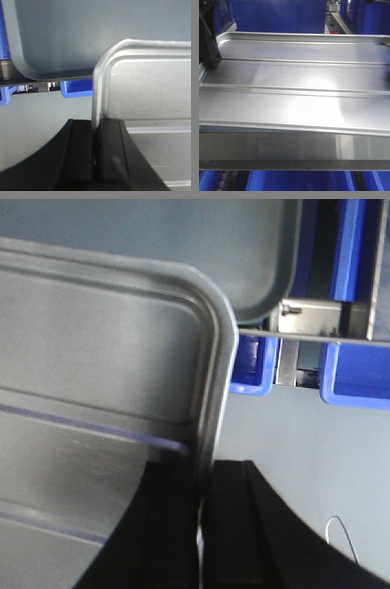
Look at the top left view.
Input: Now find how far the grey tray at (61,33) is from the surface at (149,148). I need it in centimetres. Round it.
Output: 17 centimetres
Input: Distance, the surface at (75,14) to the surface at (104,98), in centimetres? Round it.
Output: 16 centimetres
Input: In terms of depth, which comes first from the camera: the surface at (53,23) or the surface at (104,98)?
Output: the surface at (104,98)
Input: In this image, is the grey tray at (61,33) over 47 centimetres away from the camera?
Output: no
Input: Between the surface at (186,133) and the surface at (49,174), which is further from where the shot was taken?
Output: the surface at (186,133)
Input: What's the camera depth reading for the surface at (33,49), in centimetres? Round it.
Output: 25 centimetres
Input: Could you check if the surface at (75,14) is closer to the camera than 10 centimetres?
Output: no
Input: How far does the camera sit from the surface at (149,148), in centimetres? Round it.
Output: 16 centimetres
